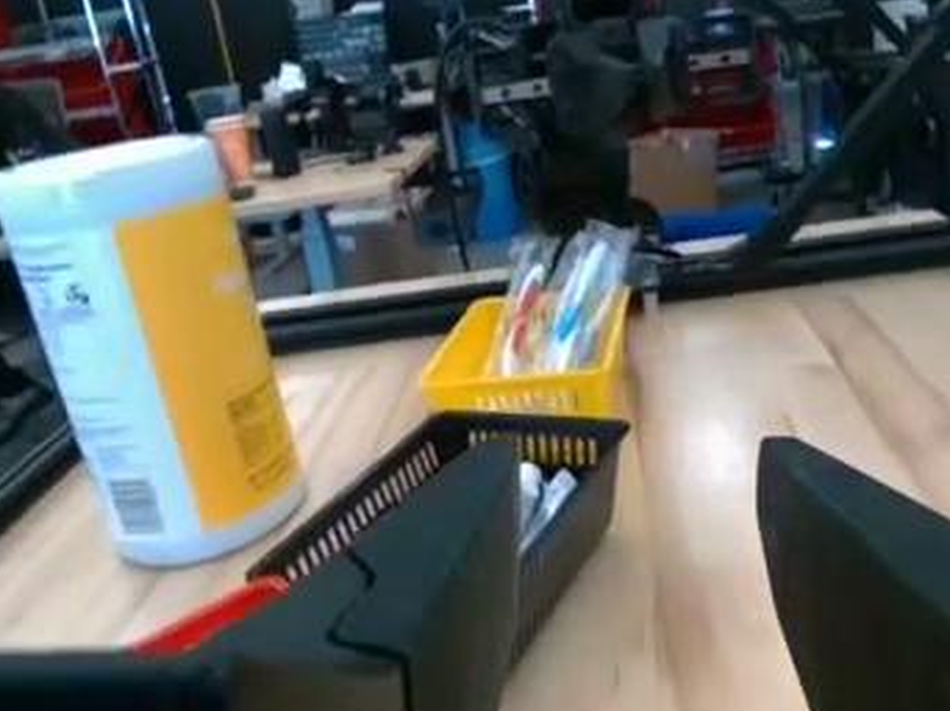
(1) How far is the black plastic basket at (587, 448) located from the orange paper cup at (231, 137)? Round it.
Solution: About 2.08 m.
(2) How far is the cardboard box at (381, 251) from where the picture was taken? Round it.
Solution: About 2.64 m.
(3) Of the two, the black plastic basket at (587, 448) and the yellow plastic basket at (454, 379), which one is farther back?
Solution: The yellow plastic basket.
